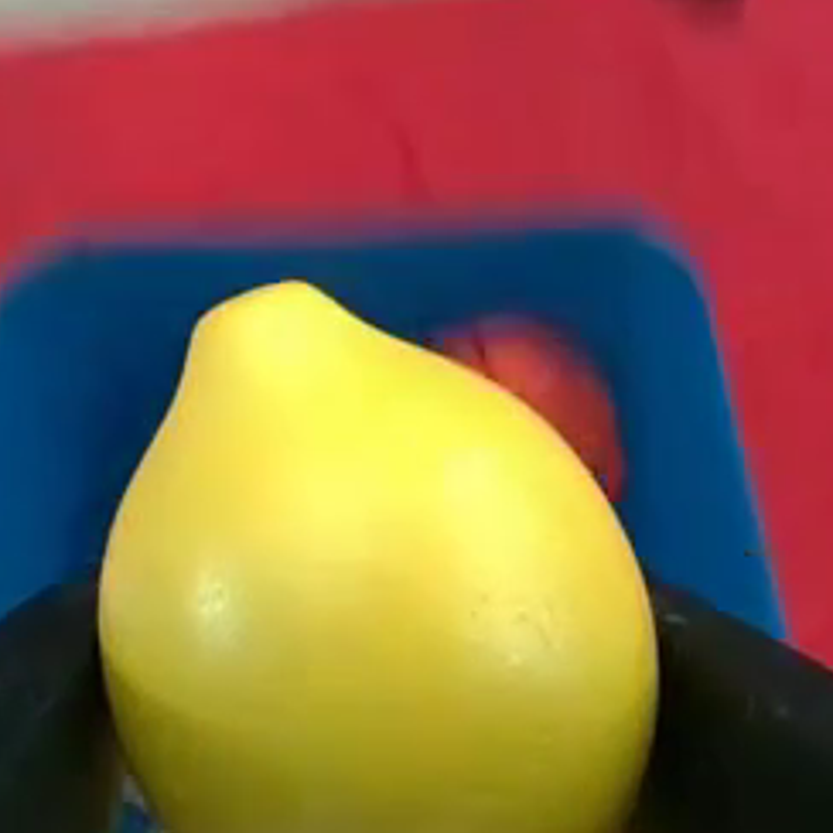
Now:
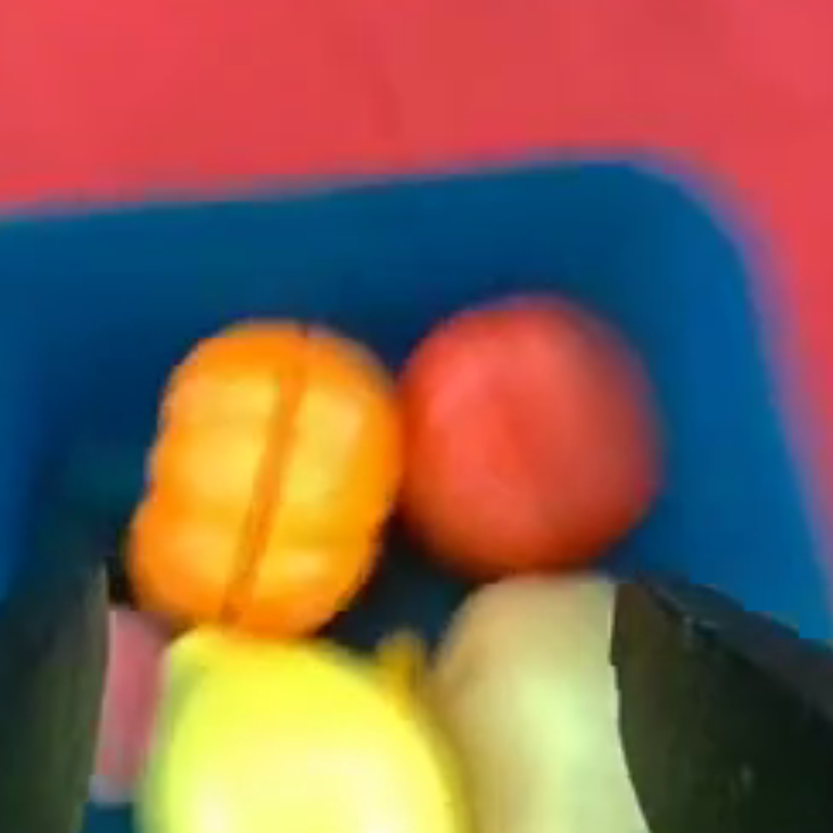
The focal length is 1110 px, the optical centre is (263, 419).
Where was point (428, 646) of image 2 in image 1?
hidden
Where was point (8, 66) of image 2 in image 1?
[101, 142]
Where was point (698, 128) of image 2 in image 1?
[688, 217]
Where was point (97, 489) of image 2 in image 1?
hidden
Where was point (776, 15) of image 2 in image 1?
[760, 128]
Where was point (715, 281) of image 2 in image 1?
[679, 318]
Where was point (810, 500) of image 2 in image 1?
[747, 484]
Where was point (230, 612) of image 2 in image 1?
hidden
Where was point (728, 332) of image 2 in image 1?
[689, 358]
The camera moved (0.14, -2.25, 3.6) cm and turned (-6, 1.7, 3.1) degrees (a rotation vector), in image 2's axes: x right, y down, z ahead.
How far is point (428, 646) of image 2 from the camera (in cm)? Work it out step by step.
In image 1: hidden, so can't triangulate
Estimated depth: about 19.3 cm
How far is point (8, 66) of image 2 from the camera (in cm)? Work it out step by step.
In image 1: (101, 142)
Lens distortion: small
Corrected for the turn = (101, 142) rotated by (6, -1.7, -3.1) degrees = (43, 24)
Disparity in y = 24 - 66 = -42 px
Pixels from centre = 24 - 419 = -395 px
Depth = (focal length * move down - pixels from centre * move ahead) / disparity = (1110 * (-2.25) - (-395) * 3.6) / (-42) = (-2497.5 - (-1422)) / (-42) = -1075.5 / (-42) = 25.6 cm
